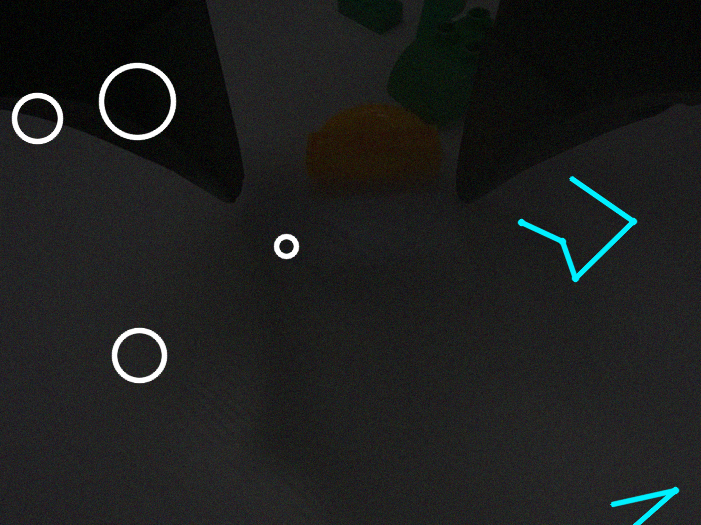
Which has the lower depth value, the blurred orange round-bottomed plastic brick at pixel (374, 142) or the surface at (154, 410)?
The surface at (154, 410).
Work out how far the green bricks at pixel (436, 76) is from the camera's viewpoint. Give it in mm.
163mm.
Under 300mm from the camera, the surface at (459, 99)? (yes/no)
Yes.
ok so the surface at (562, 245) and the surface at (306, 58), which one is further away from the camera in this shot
The surface at (306, 58).
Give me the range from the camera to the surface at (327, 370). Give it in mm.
121mm.
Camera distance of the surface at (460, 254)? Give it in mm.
137mm.
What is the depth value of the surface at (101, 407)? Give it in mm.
120mm.
